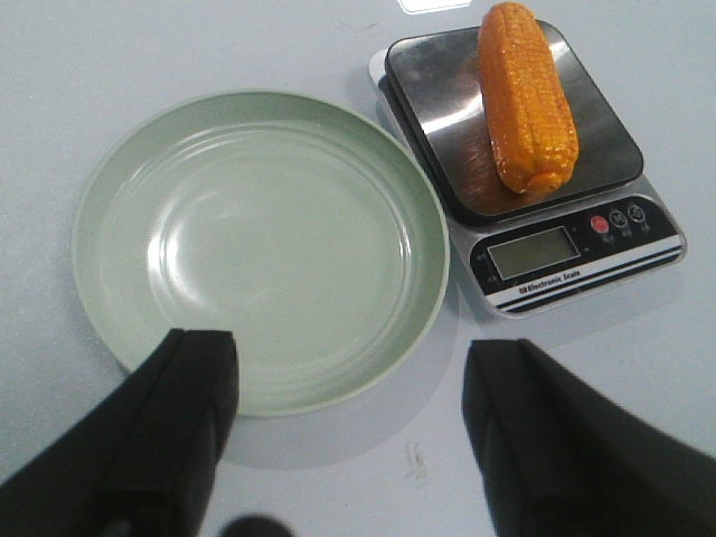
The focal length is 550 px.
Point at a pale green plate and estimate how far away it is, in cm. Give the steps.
Location: (263, 247)
Endpoints: (93, 181), (432, 318)
Apparent size = sqrt((432 - 93)^2 + (318 - 181)^2) = 366 px
Actual size: about 19.5 cm
Depth = focal length * actual size / apparent size = 550 * 19.5 / 366 = 29.3 cm
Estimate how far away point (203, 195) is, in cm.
32.5
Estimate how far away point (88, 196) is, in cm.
29.0
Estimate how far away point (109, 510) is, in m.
0.07
